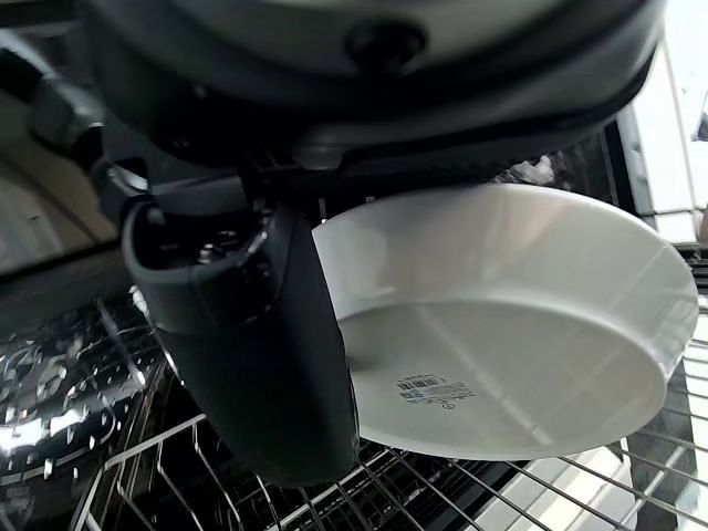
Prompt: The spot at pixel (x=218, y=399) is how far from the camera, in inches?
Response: It's about 2.6 inches away.

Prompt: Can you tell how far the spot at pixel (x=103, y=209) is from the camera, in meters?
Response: That's 0.083 meters.

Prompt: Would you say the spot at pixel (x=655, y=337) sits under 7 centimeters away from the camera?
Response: no

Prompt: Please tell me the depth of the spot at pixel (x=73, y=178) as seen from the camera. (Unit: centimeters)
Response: 14.2 centimeters.

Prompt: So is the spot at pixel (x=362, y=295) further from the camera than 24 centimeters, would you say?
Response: no

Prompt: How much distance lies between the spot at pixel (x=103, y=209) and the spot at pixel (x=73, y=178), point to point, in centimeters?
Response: approx 8.6 centimeters

